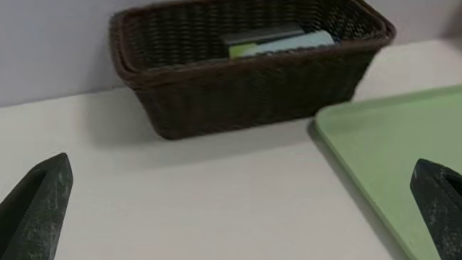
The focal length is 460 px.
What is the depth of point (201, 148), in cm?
50.6
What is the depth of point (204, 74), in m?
0.44
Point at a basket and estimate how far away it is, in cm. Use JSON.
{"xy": [206, 93], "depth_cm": 47.0}
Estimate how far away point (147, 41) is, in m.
0.59
